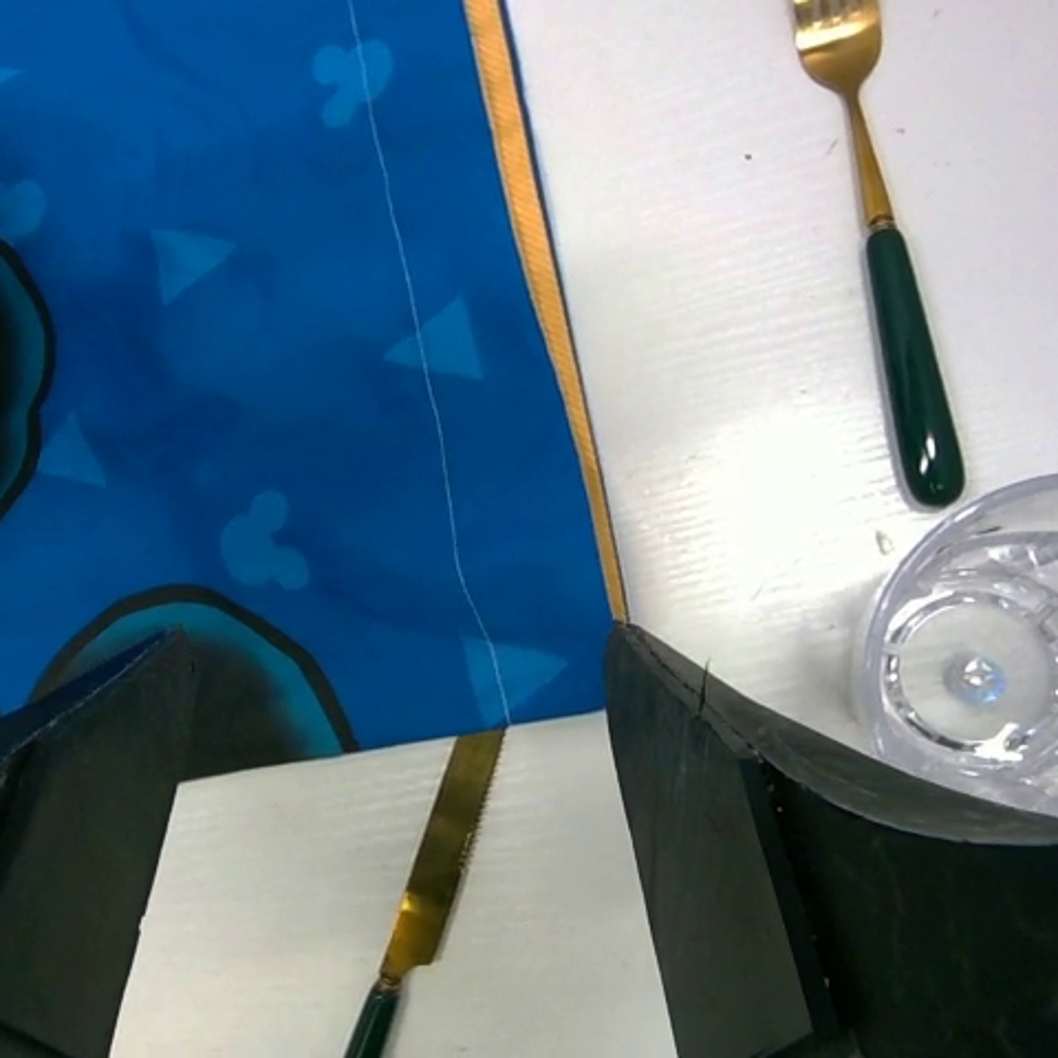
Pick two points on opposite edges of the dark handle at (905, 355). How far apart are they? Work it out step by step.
Physical size ≈ 8.4 cm
Edges: (877, 232), (941, 506)
Size in pixels = √((941 - 877)² + (506 - 232)²) = 281 px
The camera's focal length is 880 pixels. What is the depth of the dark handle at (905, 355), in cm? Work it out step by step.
Depth = focal length · physical size / size in pixels = 880 · 8.4 / 281 = 26.3 cm
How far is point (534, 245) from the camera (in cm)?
29.3
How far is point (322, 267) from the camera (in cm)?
31.3
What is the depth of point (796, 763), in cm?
8.6
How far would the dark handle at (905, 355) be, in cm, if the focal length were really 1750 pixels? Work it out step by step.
Depth = focal length · physical size / size in pixels = 1750 · 8.4 / 281 = 52.3 cm
